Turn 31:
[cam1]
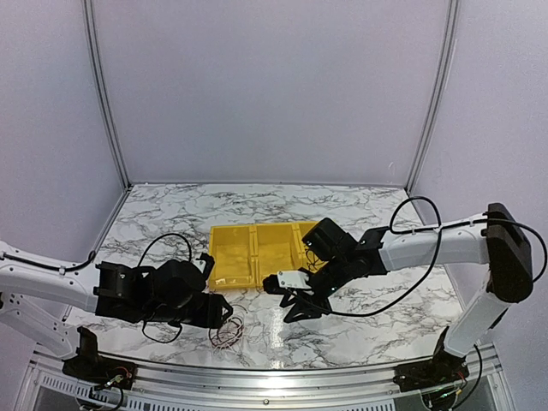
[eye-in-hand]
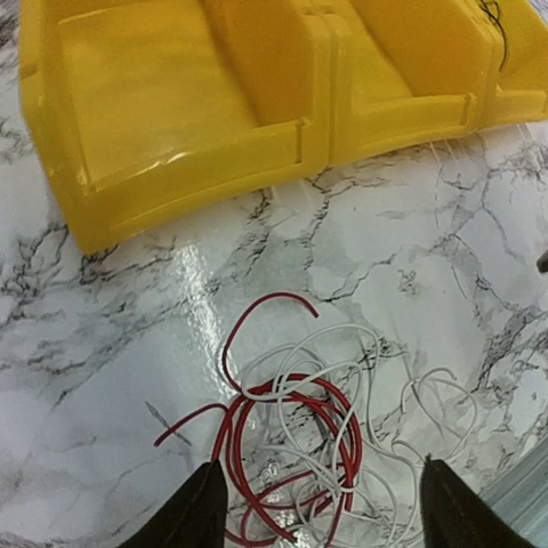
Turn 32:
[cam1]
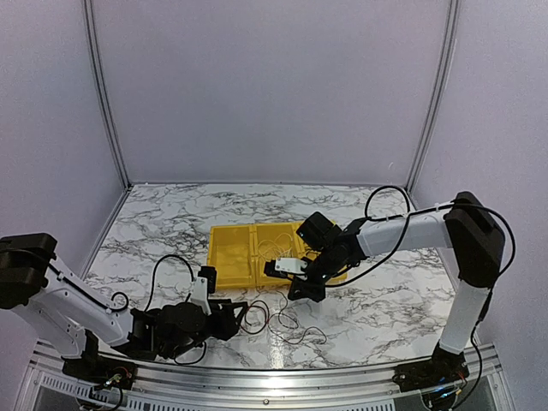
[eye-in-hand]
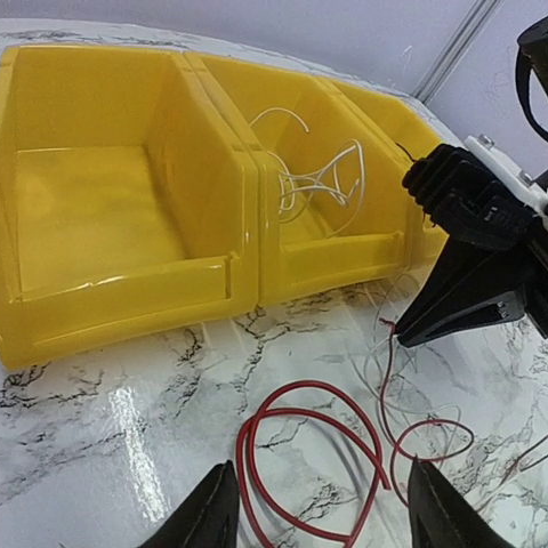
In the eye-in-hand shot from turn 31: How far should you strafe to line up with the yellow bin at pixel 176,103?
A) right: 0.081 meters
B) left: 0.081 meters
B
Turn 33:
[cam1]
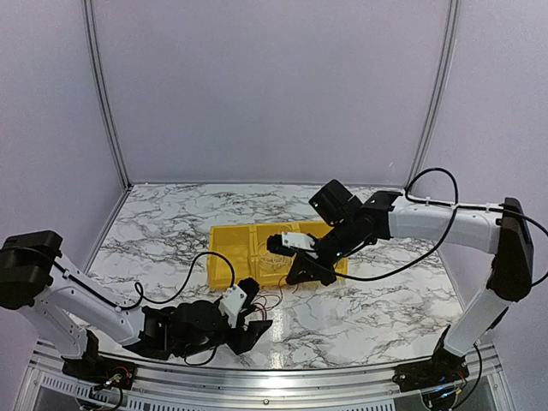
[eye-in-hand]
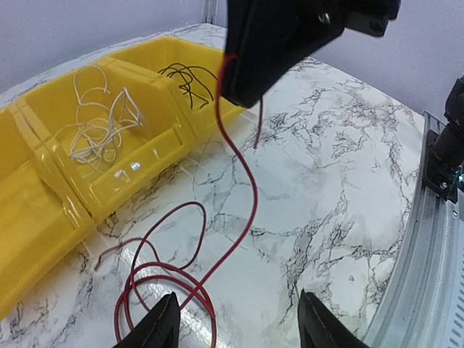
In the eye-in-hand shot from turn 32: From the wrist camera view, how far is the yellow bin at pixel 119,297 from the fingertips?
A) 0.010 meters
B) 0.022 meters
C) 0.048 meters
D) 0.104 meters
D
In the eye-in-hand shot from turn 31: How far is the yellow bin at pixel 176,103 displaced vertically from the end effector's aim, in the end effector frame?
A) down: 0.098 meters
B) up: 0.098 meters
B
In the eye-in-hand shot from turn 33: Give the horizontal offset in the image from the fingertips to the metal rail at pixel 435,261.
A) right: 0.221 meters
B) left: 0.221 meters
A
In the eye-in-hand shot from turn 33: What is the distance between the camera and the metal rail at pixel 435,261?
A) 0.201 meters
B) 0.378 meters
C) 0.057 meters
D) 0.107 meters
A
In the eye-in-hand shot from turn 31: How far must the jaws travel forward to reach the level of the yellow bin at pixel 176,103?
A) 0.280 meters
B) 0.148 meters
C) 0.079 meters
B
